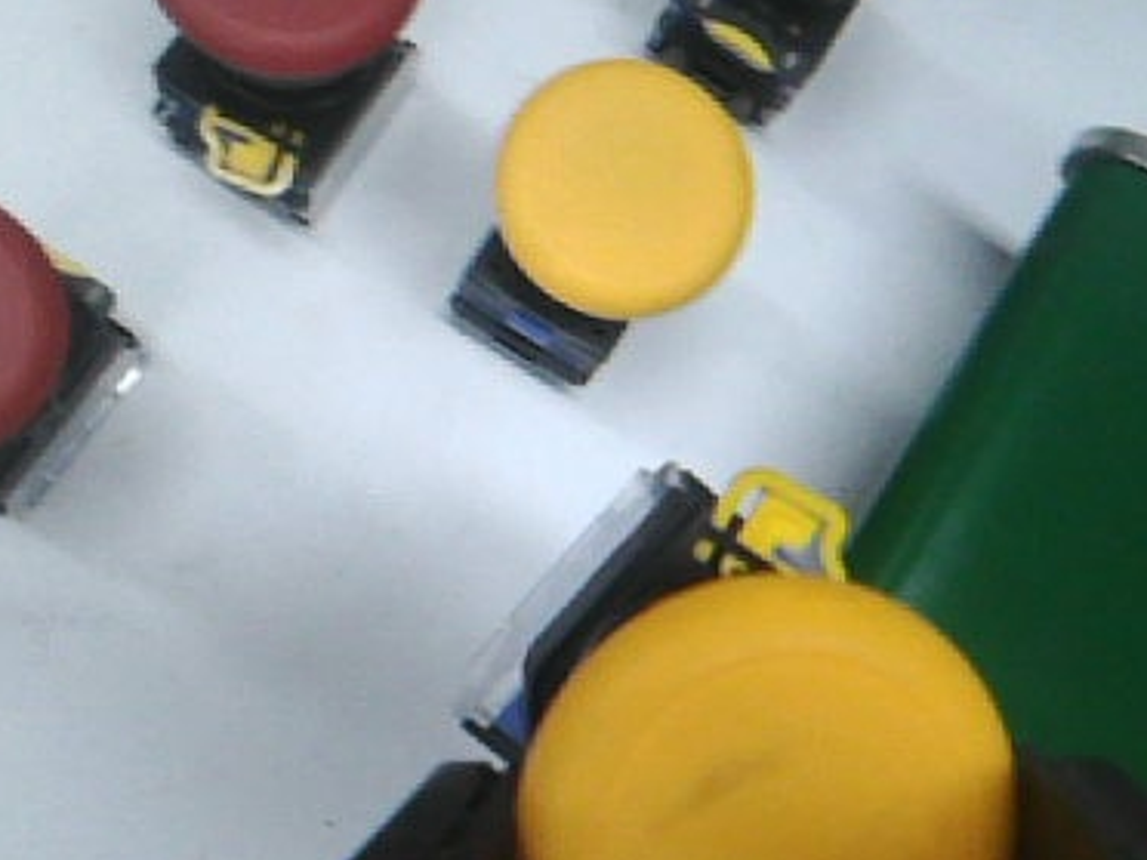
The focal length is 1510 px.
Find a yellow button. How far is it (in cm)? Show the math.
Pixel: (627, 180)
Edges: (624, 60), (624, 319)
Size in the image = 319 - 60 = 259 px
Physical size ≈ 3.7 cm
Depth = focal length · physical size / size in the image = 1510 · 3.7 / 259 = 21.6 cm
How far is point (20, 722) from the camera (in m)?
0.262
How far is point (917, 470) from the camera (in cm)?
23.9
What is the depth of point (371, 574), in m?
0.278
